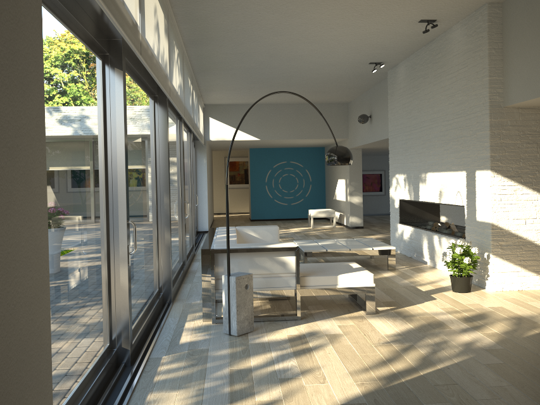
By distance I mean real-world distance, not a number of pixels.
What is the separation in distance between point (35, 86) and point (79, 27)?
58.8 inches

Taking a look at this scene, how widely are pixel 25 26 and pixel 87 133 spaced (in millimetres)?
1654

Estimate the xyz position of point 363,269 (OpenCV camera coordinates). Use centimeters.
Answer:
(87, 63, 528)

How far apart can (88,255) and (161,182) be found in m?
2.43

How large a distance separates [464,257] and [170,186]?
3.27 m

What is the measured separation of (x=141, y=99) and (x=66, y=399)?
2.76 meters

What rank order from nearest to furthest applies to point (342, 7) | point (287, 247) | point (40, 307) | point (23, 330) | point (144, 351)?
1. point (23, 330)
2. point (40, 307)
3. point (144, 351)
4. point (287, 247)
5. point (342, 7)

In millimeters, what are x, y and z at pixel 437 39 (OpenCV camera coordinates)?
(2187, -2125, 7231)

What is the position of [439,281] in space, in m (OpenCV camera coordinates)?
(1.98, 0.93, 6.56)

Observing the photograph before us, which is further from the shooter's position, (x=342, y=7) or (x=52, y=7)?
(x=342, y=7)

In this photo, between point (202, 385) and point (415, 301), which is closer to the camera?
point (202, 385)

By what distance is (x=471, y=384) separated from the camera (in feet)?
10.9

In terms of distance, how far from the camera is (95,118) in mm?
3538

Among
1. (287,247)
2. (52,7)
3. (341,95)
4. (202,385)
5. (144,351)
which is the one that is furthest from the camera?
(341,95)

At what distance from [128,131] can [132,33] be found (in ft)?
2.95

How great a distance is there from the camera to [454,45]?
668cm

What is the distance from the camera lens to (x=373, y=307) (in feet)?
16.6

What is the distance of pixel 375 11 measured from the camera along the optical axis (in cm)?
607

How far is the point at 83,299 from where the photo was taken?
10.5 ft

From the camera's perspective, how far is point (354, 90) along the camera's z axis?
38.0 ft

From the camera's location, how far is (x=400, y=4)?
5.82 meters

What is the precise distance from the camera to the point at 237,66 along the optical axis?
8906mm

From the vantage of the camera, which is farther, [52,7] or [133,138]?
[133,138]
